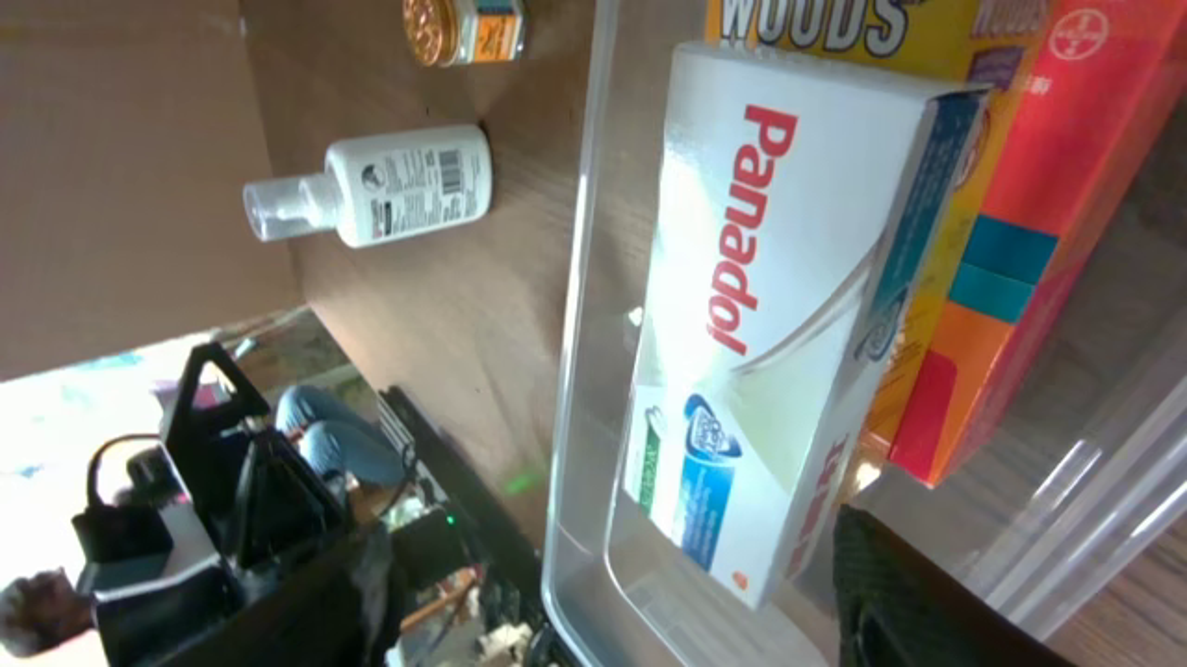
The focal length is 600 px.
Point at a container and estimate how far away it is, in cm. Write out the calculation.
Pixel: (401, 186)
Edges: (248, 214), (490, 166)
Size in pixels = √((490 - 248)² + (214 - 166)²) = 247 px
Actual size ≈ 14.0 cm
Distance = focal length × actual size / size in pixels = 600 × 14.0 / 247 = 34.0 cm
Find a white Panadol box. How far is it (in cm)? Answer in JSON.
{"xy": [813, 145], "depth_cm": 9.7}
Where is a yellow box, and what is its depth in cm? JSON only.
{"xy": [961, 39], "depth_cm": 10.0}
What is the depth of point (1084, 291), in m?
0.17
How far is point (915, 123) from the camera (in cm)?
8.5
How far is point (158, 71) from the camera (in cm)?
74.0
